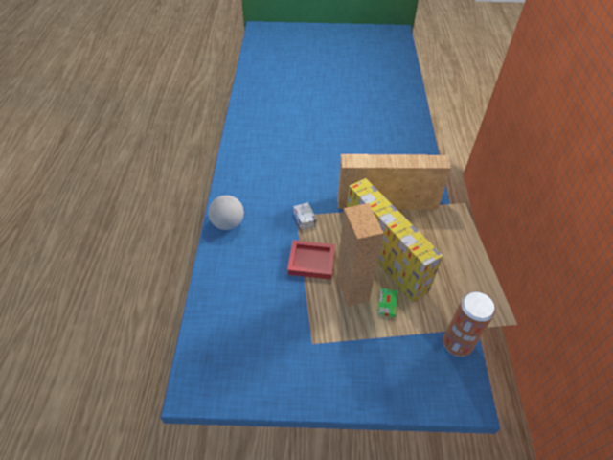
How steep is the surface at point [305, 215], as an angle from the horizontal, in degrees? 1
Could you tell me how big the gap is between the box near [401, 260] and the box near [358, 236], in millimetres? 48
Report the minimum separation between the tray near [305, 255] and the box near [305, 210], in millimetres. 42
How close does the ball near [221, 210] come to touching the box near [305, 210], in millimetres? 107
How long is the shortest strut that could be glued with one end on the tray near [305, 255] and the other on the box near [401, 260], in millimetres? 54
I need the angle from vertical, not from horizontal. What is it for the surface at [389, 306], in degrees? 90
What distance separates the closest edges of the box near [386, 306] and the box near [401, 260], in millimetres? 12
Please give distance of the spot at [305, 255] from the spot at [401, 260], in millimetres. 198
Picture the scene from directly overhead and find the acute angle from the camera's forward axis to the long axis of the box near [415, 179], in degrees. 90
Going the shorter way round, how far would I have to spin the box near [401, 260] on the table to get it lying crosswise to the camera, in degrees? 58
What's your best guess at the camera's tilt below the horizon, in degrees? 50
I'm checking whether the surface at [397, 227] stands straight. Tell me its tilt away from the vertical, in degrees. 89
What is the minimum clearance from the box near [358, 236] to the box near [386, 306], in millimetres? 17
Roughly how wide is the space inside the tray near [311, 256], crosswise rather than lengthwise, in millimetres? 56
